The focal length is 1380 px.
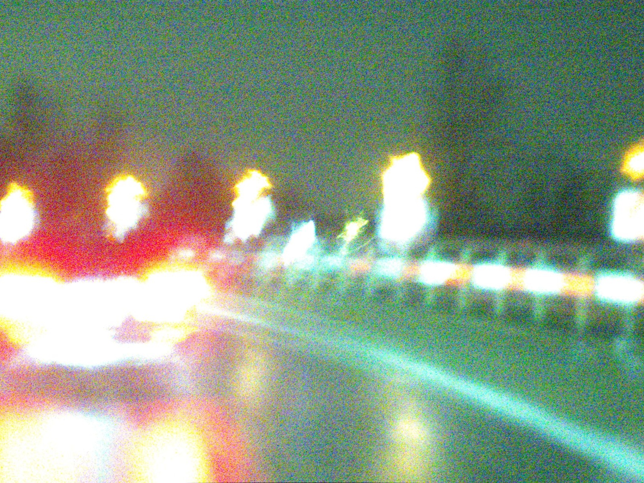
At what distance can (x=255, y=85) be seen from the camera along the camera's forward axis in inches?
1253

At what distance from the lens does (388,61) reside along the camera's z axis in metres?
24.4

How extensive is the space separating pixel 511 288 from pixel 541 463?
1006 cm

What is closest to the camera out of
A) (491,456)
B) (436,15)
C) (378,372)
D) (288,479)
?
(288,479)

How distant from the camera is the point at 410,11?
24.4 m

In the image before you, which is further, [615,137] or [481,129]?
[481,129]

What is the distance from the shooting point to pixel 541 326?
62.9 feet

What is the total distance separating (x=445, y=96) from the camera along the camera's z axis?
2446 centimetres

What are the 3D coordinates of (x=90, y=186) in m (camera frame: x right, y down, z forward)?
(-6.55, -1.56, 38.90)

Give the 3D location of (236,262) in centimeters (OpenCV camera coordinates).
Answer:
(-199, 49, 3192)

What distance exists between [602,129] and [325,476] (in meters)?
9.13

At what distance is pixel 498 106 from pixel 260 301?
9556mm

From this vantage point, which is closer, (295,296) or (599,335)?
(599,335)

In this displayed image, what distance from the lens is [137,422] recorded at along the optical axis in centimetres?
1093

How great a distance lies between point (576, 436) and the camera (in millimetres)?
10803

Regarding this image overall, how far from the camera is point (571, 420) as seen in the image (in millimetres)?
11776

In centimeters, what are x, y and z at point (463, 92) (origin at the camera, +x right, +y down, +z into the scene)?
(249, -261, 2438)

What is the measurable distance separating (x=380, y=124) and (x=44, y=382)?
1461 cm

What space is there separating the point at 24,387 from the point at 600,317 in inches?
346

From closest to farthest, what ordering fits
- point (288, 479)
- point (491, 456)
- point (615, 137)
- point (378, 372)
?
point (288, 479)
point (491, 456)
point (378, 372)
point (615, 137)

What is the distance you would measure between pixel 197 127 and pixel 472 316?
39.8 ft

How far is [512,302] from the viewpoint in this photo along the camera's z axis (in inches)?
777
